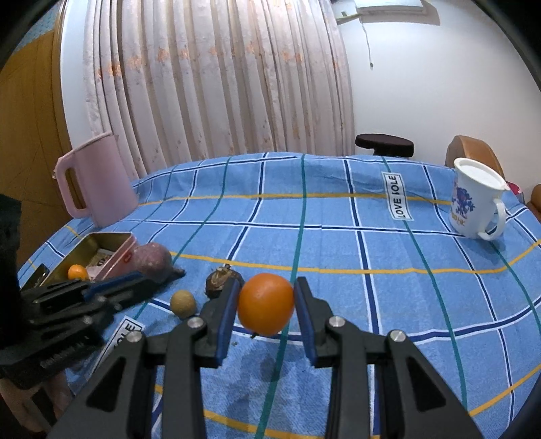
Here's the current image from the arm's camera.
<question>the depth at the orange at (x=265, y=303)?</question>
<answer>11.6 centimeters</answer>
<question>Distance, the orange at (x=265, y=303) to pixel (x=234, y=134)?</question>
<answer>135.3 centimeters</answer>
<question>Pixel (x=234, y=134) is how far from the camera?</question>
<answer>126.6 centimeters</answer>
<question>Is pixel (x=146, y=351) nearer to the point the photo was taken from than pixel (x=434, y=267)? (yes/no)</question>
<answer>yes</answer>
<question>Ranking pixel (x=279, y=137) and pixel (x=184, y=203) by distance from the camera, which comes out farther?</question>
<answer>pixel (x=279, y=137)</answer>
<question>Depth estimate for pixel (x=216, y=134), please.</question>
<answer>120.1 centimeters</answer>
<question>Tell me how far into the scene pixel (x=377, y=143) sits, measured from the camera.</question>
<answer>158.7 centimeters</answer>
